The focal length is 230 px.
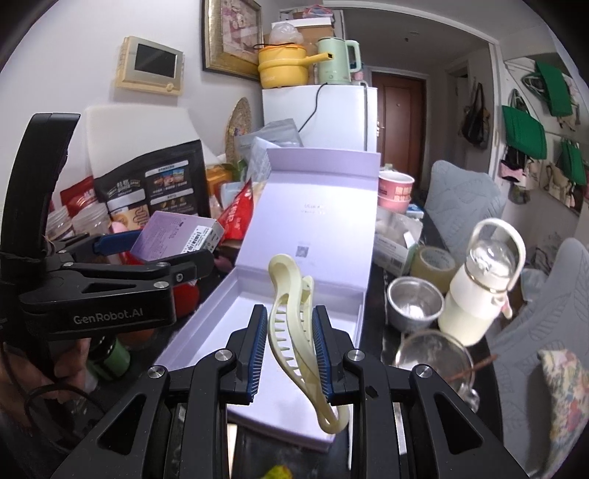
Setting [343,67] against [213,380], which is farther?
[343,67]

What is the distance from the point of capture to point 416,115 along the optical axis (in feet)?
9.01

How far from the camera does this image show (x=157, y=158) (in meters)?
0.34

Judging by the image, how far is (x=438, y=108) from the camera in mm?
2231

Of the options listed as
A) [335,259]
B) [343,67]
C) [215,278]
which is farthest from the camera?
[343,67]

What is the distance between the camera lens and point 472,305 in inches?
8.91

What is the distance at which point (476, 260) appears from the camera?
219 millimetres

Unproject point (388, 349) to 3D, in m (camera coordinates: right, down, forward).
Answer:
(0.147, 0.145, 0.292)

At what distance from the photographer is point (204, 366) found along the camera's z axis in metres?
0.07

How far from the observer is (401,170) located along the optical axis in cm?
334.1

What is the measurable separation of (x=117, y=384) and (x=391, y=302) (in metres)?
0.44

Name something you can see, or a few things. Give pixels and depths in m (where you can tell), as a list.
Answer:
- pale yellow hair clip (295, 332): 0.110 m
- lilac box (248, 320)

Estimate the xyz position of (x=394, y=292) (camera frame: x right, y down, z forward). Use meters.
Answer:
(0.172, 0.068, 0.338)

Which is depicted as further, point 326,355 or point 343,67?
point 343,67

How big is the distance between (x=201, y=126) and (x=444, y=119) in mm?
3136

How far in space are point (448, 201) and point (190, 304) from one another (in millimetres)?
789

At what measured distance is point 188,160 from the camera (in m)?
0.36

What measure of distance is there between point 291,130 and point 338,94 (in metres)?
0.47
